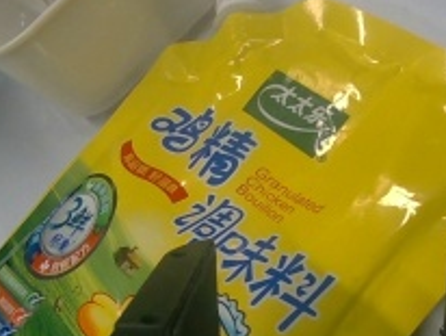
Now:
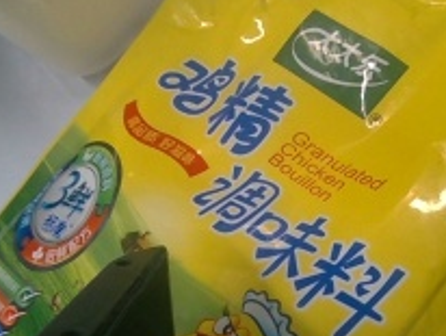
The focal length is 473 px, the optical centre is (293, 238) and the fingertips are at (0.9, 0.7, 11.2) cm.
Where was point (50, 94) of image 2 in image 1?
[57, 131]
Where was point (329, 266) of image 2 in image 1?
[277, 272]
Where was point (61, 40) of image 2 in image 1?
[70, 88]
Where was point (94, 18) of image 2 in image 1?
[99, 71]
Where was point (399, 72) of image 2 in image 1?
[341, 120]
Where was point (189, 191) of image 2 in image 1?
[171, 215]
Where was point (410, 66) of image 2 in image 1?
[350, 115]
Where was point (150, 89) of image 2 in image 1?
[143, 131]
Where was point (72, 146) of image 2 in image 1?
[77, 177]
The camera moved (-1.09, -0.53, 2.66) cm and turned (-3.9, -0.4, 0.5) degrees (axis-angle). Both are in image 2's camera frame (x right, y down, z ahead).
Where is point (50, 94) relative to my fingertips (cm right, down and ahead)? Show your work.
Same point in image 1: (57, 131)
Lens distortion: small
With the camera's turn undone = (57, 131) rotated by (3.9, 0.4, -0.5) degrees = (56, 99)
Disparity in x = 56 - 50 = 6 px, too small to triangulate
Depth by eye: about 19.4 cm
Right of the camera: about -10.1 cm
Down from the camera: about -6.0 cm
Offset = (right, down, depth) - fingertips = (-10.1, -6.0, 19.4) - (0.9, 0.7, 11.2) = (-11.0, -6.7, 8.2) cm
Would closing now pinch that exact spot? no
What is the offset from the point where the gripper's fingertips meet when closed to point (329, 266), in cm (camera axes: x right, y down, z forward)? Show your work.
Same point in image 1: (277, 272)
Lens distortion: small
With the camera's turn undone = (277, 272) rotated by (3.9, 0.4, -0.5) degrees = (280, 240)
Disparity in x = 280 - 329 = -49 px
Pixels from centre = 280 - 293 = -13 px
Depth = (focal length * move right - pixels from centre * move ahead) / disparity = (473 * (-1.09) - (-13) * 2.66) / (-49) = (-515.57 - (-34.58)) / (-49) = -480.99 / (-49) = 9.8 cm
Right of the camera = (x - centre x) * depth / focal length = (329 - 293) * 9.8 / 473 = 0.7 cm
Down from the camera = (y - centre y) * depth / focal length = (266 - 238) * 9.8 / 473 = 0.6 cm
Offset = (right, down, depth) - fingertips = (0.7, 0.6, 9.8) - (0.9, 0.7, 11.2) = (-0.2, -0.1, -1.4) cm
Would closing now pinch that exact spot? yes
